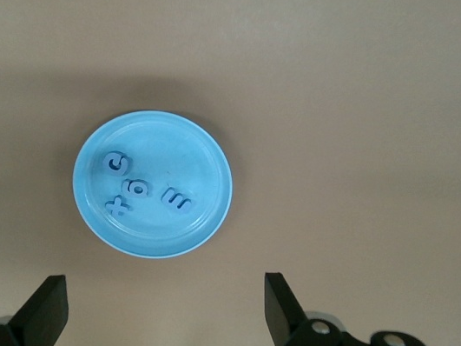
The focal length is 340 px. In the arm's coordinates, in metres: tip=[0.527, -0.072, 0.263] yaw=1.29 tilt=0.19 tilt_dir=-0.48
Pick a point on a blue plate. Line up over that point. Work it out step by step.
Blue plate: pixel (154, 177)
Spot straight below the gripper: (184, 142)
Gap right in the picture ≈ -0.040 m
Gap up in the picture ≈ -0.048 m
Picture right, in the arm's axes = (cos(yaw), sin(yaw)) = (cos(1.29), sin(1.29)) = (0.277, 0.961)
Picture up, in the arm's axes = (-sin(yaw), cos(yaw)) = (-0.961, 0.277)
Move = gap right · picture right + gap up · picture up = -0.040 · (0.277, 0.961) + (-0.048) · (-0.961, 0.277) = (0.035, -0.052) m
Goal = tip + move = (0.527, -0.072) + (0.035, -0.052) = (0.562, -0.124) m
Length of the move = √(0.035² + (-0.052)²) = 0.063 m
Lined up to begin with (within 0.02 m)? 0.063 ≥ 0.02, so no
